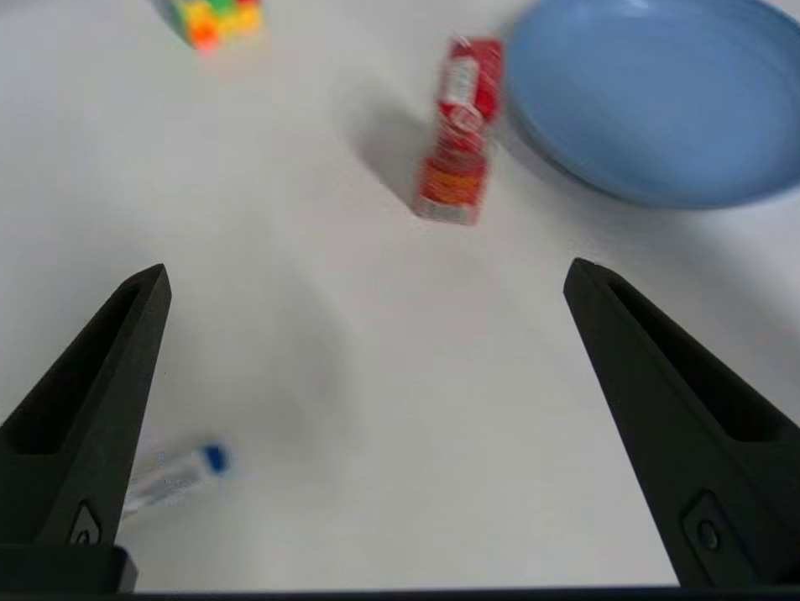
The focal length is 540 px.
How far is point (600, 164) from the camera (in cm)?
32.9
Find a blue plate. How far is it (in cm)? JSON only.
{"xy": [677, 97], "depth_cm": 35.3}
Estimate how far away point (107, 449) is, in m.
0.085
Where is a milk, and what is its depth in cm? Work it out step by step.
Location: (459, 134)
Endpoints: (443, 221), (478, 37)
Size in the image = √((478 − 443)² + (221 − 37)²) = 187 px
Real size ≈ 9.6 cm
Depth = focal length × real size ÷ size in the image = 540 × 9.6 ÷ 187 = 27.7 cm
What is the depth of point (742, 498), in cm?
7.1
